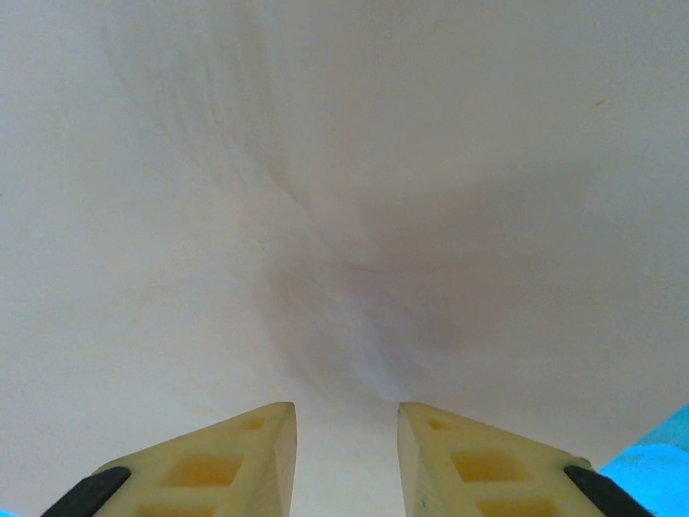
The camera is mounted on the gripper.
**The spot at pixel x=247, y=44 vs the spot at pixel x=221, y=403, which is nearer the lens? Answer in a sentence.**
Of the spot at pixel x=247, y=44 and the spot at pixel x=221, y=403, the lower depth value goes to the spot at pixel x=247, y=44.

**Is the spot at pixel x=345, y=27 less than 18 centimetres away from where the picture was taken?**
Yes

**How far away from the viewer does the spot at pixel x=401, y=192 sit? Answer in a sentence.**
By my estimate, the spot at pixel x=401, y=192 is 9.4 centimetres from the camera.

**So how far away from us is the spot at pixel x=473, y=128 in this picture? Answer in a sentence.**
From the viewpoint of this photo, the spot at pixel x=473, y=128 is 8.6 centimetres away.

**Distance of the spot at pixel x=306, y=239 from the lens? Answer in a sentence.**
The spot at pixel x=306, y=239 is at a depth of 10.2 centimetres.

**What is the depth value of the spot at pixel x=182, y=154? Answer in a sentence.**
The estimated depth of the spot at pixel x=182, y=154 from the camera is 9.5 centimetres.

